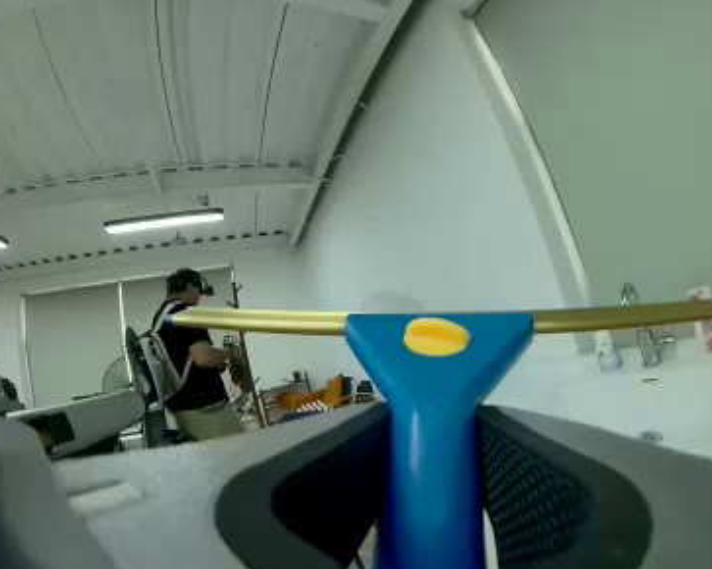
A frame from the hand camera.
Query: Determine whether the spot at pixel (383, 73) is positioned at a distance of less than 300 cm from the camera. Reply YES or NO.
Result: YES.
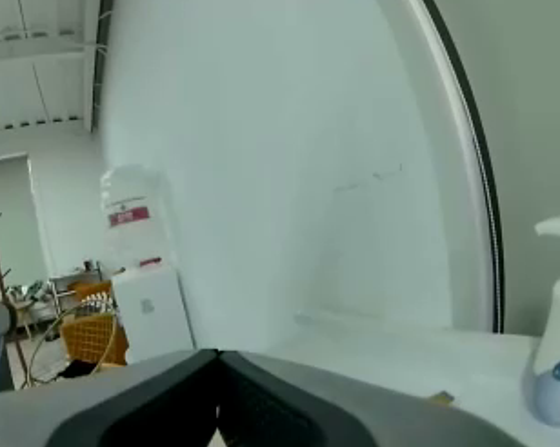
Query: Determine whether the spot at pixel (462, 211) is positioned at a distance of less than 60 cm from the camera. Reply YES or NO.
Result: YES.
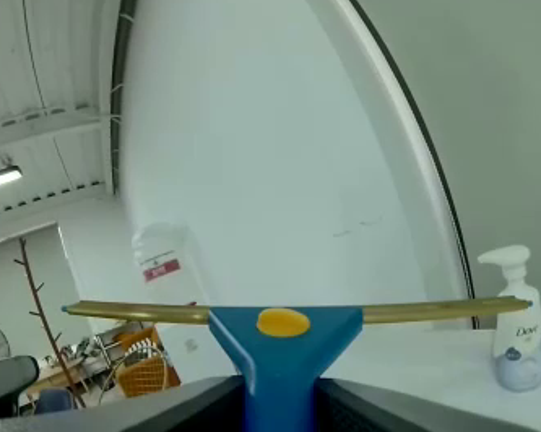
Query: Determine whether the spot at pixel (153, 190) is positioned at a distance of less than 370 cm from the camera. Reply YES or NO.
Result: YES.
